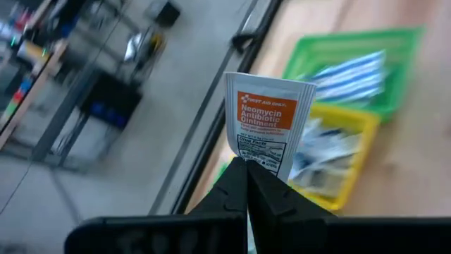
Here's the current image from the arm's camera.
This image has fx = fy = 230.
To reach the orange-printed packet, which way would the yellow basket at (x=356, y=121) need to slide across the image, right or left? Left.
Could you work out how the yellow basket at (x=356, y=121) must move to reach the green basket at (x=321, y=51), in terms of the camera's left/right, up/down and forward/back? Left: 0.5cm, then up: 11.1cm, then forward: 8.7cm.
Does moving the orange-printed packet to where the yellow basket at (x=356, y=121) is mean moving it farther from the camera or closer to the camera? Farther.
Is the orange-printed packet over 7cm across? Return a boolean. False
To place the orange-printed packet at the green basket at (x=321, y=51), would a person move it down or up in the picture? Up.
